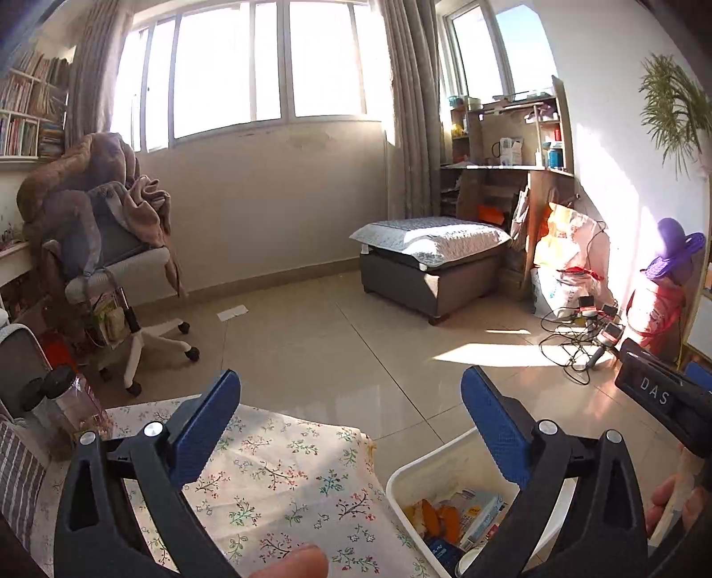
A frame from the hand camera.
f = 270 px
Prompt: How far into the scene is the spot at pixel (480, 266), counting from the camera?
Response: roughly 1.21 m

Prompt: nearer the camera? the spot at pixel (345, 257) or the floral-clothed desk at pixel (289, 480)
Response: the floral-clothed desk at pixel (289, 480)

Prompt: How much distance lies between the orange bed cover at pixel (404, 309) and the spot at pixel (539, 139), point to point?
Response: no orange bed cover visible

